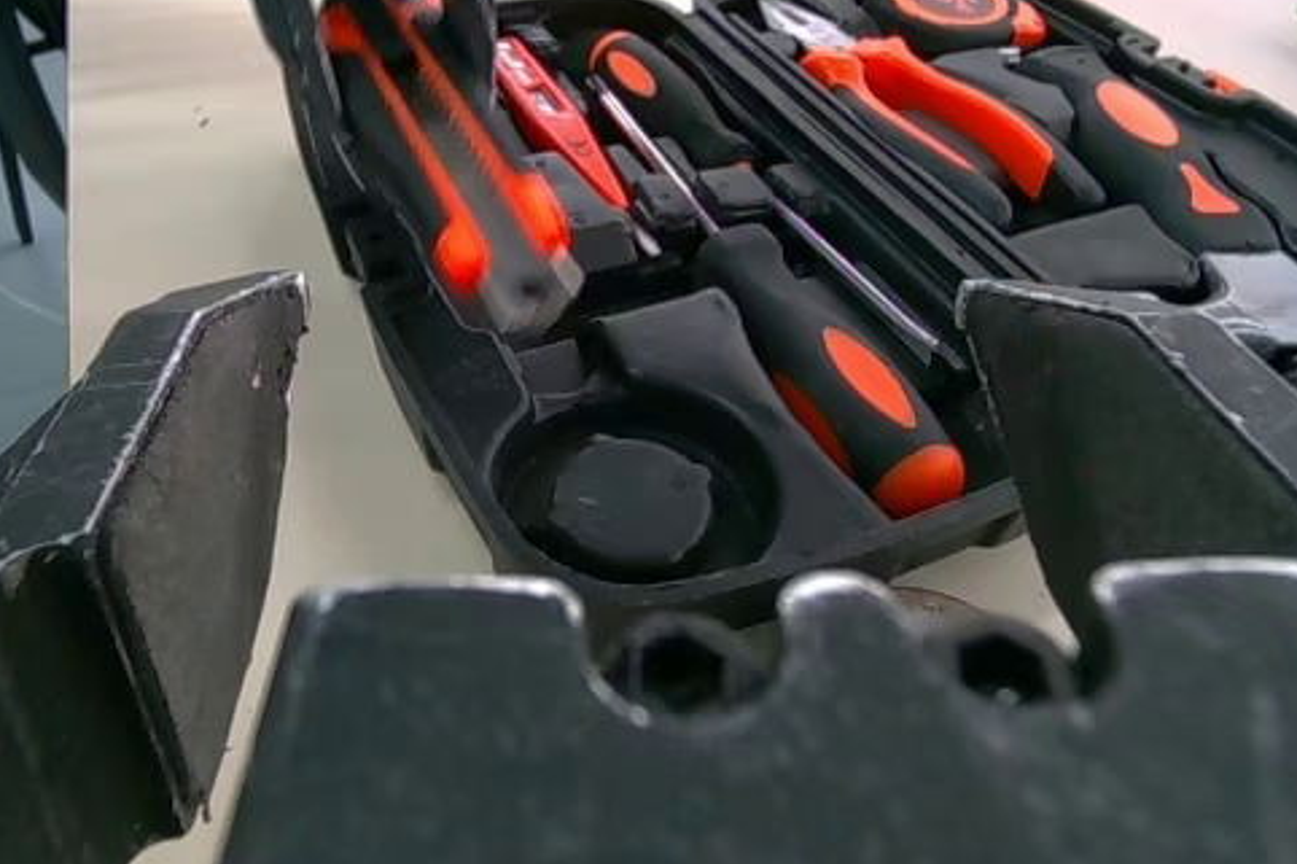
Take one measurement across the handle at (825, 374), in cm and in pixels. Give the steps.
True size ≈ 2.4 cm
Edge pixels: (788, 409), (864, 340)
Size in pixels = √((864 - 788)² + (409 - 340)²) = 103 px
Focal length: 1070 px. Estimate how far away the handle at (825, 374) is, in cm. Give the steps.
Depth = focal length × true size / size in pixels = 1070 × 2.4 / 103 = 24.9 cm
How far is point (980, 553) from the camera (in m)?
0.231
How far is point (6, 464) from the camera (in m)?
0.063
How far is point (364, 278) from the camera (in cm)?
25.4
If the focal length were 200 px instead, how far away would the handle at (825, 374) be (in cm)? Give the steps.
Depth = focal length × true size / size in pixels = 200 × 2.4 / 103 = 4.7 cm
